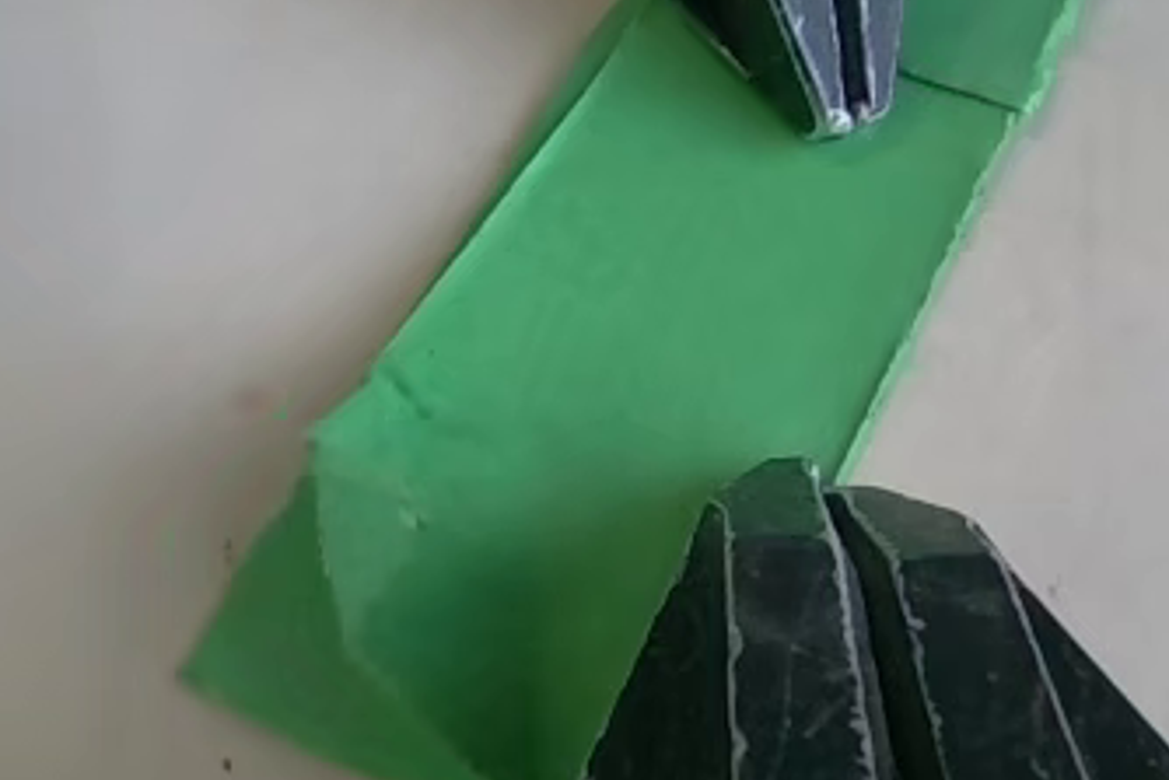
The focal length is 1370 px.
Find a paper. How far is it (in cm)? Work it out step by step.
Pixel: (684, 302)
Endpoints: (551, 118), (900, 352)
Apparent size = sqrt((900 - 551)^2 + (352 - 118)^2) = 420 px
True size: about 3.8 cm
Distance = focal length * true size / apparent size = 1370 * 3.8 / 420 = 12.4 cm
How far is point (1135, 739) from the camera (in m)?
0.069
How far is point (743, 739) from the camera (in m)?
0.066
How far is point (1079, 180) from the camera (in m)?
0.118
